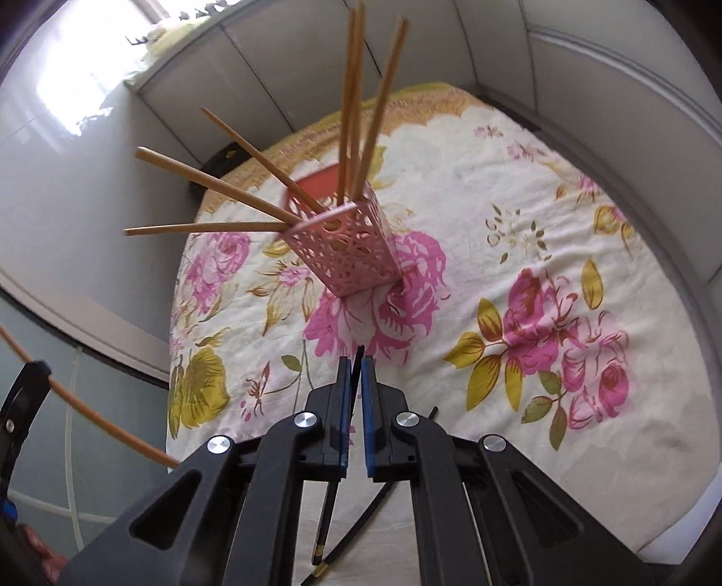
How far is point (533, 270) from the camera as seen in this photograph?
191mm

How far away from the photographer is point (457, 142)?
296 mm

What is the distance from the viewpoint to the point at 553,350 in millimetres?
158

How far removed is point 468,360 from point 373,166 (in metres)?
0.268

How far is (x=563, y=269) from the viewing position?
0.583ft

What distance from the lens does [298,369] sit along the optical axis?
9.37 inches

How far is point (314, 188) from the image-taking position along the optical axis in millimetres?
214

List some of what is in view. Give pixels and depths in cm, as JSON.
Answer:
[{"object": "holder", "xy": [347, 252], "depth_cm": 20.1}, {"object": "black chopstick", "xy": [329, 509], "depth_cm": 16.3}]

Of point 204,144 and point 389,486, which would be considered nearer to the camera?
point 389,486

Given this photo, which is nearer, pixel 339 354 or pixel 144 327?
pixel 339 354

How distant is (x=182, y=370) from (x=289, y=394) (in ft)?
0.590

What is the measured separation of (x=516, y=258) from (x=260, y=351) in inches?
9.90

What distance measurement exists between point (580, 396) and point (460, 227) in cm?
17.8

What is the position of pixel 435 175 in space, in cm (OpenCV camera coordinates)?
(9.0, -13.8, 28.3)

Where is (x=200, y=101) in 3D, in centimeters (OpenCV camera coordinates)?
(-56.6, -71.7, 70.4)

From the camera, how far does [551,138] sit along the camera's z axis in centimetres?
61.7

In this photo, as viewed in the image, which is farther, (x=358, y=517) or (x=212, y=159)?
(x=212, y=159)

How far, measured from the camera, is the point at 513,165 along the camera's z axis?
245mm
